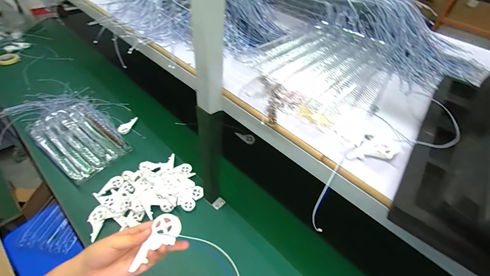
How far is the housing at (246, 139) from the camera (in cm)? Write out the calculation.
Endpoints: (236, 132), (251, 144)
True size ≈ 8.8 cm
Apparent size = √((251 - 236)² + (144 - 132)²) = 19 px
Focal length ≈ 240 px
Distance from the camera = focal length × true size / apparent size = 240 × 8.8 / 19 = 111.2 cm
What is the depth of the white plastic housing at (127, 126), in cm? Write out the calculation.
Endpoints: (117, 129), (138, 118)
True size ≈ 10.4 cm
Apparent size = √((138 - 117)² + (129 - 118)²) = 24 px
Distance from the camera = focal length × true size / apparent size = 240 × 10.4 / 24 = 104.0 cm
